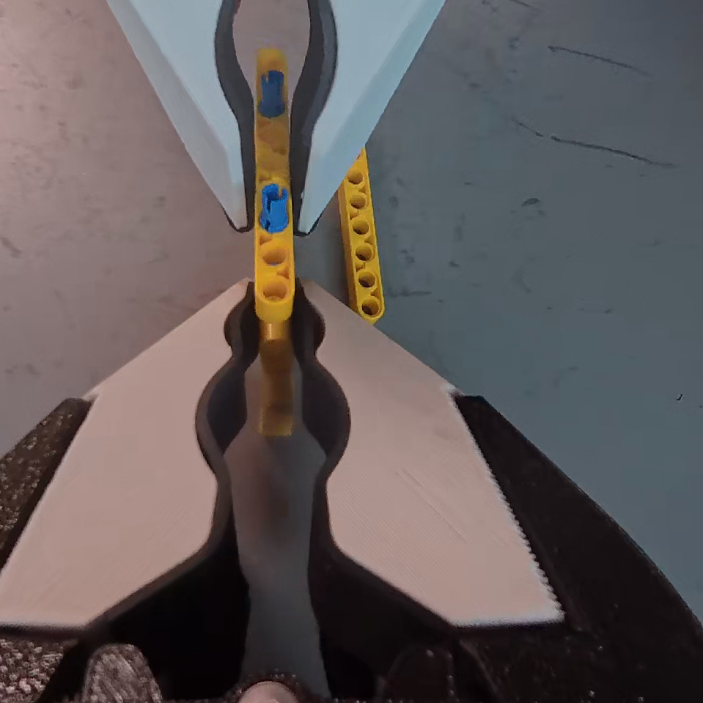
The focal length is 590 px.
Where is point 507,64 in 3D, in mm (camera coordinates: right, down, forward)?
(51, -98, 207)

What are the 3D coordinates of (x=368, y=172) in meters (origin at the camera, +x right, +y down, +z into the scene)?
(0.004, -0.056, 0.183)

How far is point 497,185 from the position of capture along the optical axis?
193 mm

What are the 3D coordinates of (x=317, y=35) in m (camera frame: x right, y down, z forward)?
(-0.007, -0.057, 0.105)

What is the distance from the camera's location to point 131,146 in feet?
0.54

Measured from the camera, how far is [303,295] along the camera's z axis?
12.4cm

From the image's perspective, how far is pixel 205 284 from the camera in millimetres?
161

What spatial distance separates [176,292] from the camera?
158 millimetres

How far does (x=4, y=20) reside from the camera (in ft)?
0.54

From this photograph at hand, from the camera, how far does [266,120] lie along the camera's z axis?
0.13 meters

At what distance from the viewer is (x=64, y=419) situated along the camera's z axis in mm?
87

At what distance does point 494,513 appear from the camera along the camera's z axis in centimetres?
7.9
